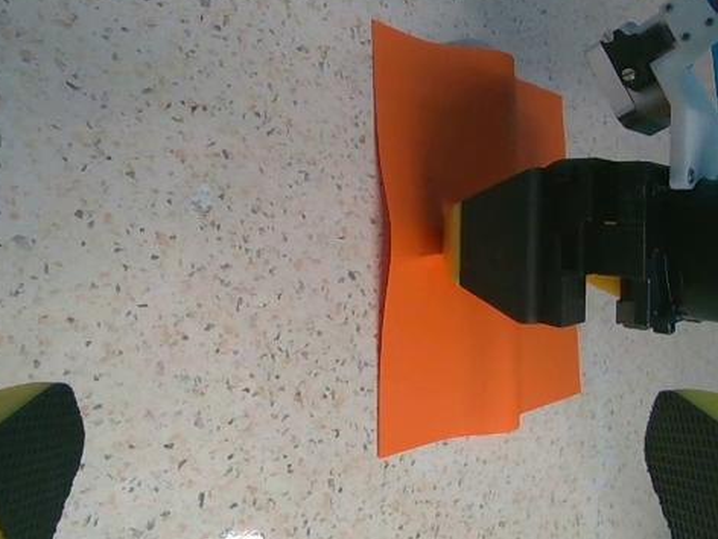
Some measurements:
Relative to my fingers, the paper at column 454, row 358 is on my right.
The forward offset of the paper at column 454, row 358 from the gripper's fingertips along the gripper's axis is 150 mm.
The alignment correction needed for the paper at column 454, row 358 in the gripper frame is 44 mm right and 124 mm down.
